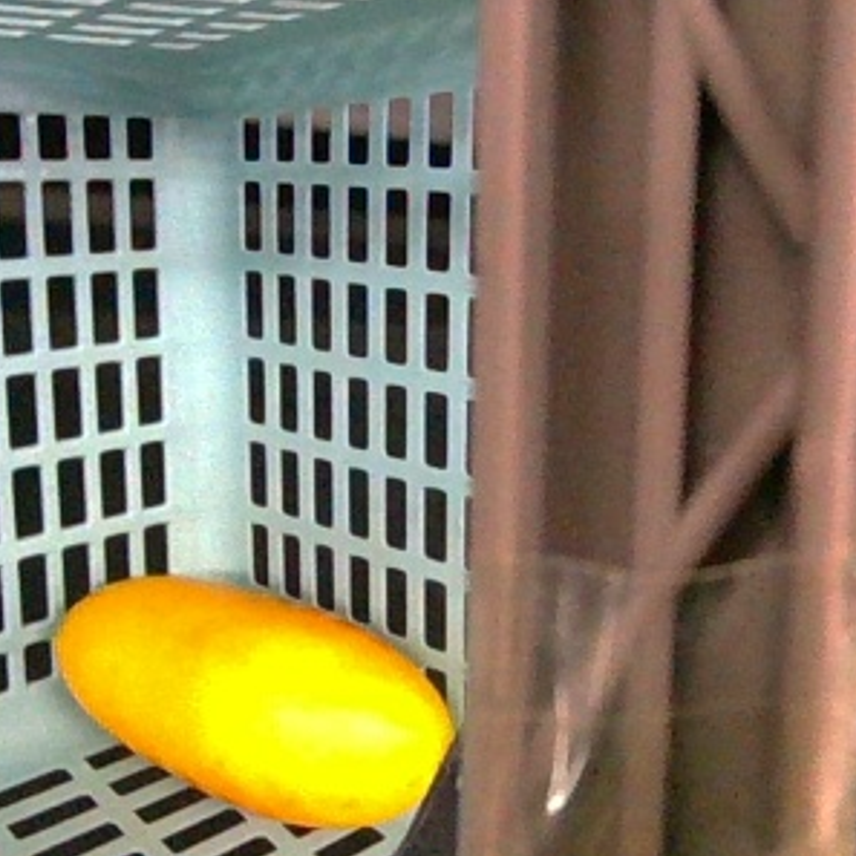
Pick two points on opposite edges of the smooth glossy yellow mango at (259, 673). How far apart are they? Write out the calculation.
Actual size ~ 5.6 cm
Opposite edges: (207, 791), (291, 604)
Apparent size = sqrt((291 - 207)**2 + (791 - 604)**2) = 205 px
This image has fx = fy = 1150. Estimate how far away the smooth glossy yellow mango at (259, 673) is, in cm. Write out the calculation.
Depth = focal length * actual size / apparent size = 1150 * 5.6 / 205 = 31.4 cm
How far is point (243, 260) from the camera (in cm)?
35.8
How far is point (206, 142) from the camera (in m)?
0.36
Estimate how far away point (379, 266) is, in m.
0.32
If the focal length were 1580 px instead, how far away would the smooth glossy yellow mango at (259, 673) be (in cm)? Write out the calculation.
Depth = focal length * actual size / apparent size = 1580 * 5.6 / 205 = 43.2 cm
